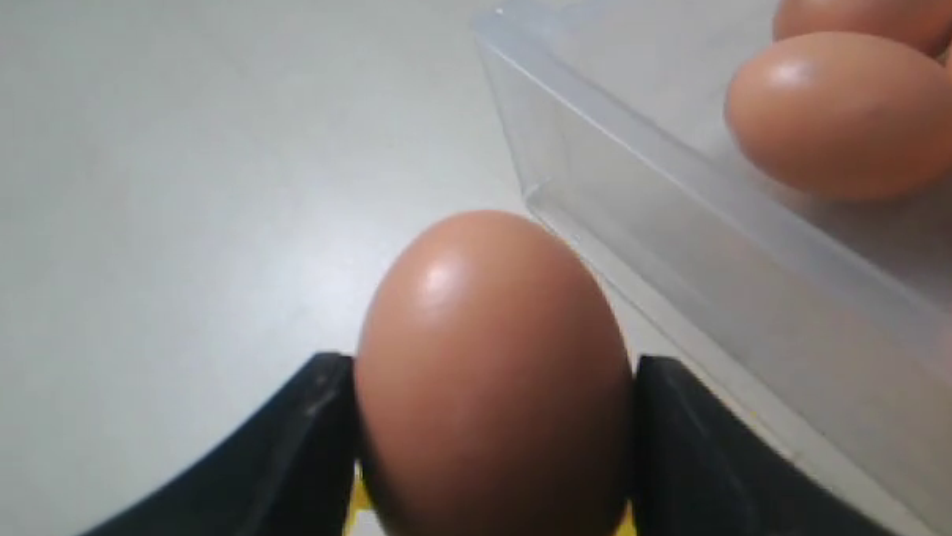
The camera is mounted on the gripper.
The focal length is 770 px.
Operator: With respect to the gripper, is the box at pixel x=796, y=297 located on the left or on the right?
Robot: Right
Operator: How far does the arm still need to advance before the fingertips are even with the box at pixel x=796, y=297? Use cm.
Robot: 3.2 cm
Operator: Robot: what's my move to the brown egg at pixel x=492, y=372 in my own frame, on all axes? Use cm.
Robot: 0.1 cm to the left / 1.7 cm up / 1.7 cm back
